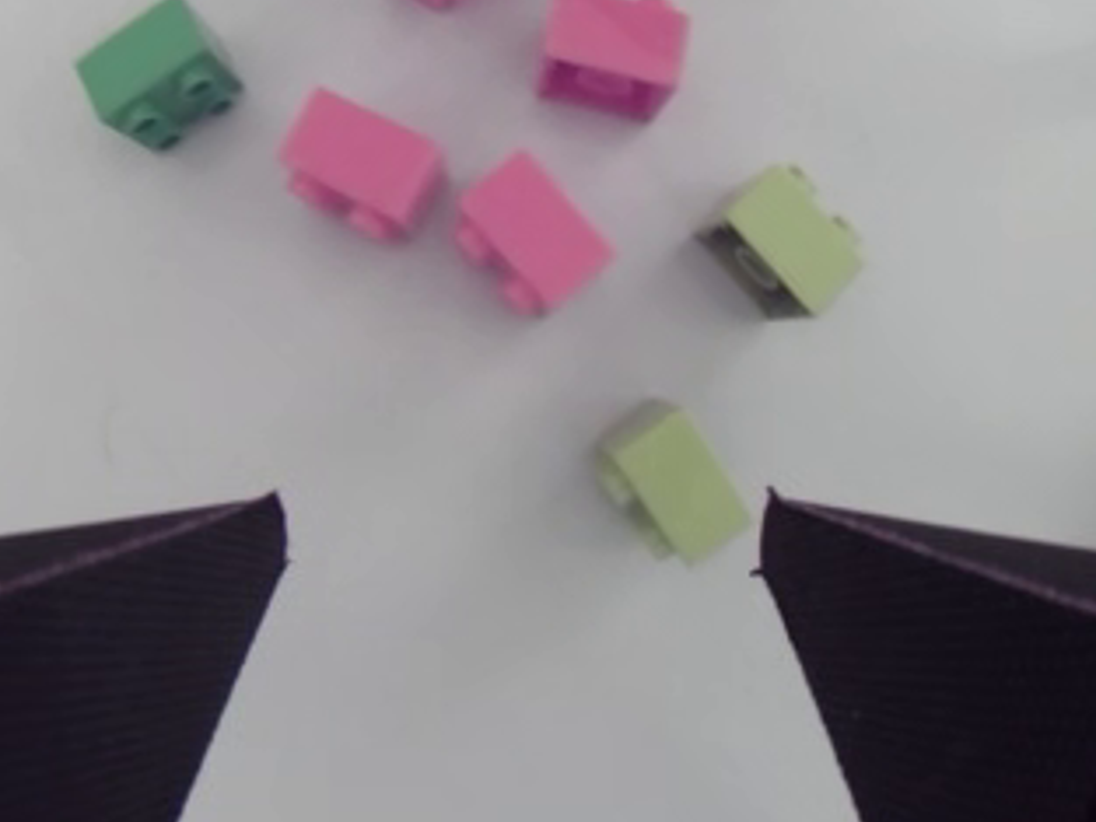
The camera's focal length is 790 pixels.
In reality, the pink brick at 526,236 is 3.0cm wide.
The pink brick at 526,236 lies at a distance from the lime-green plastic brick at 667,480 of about 6.1cm.
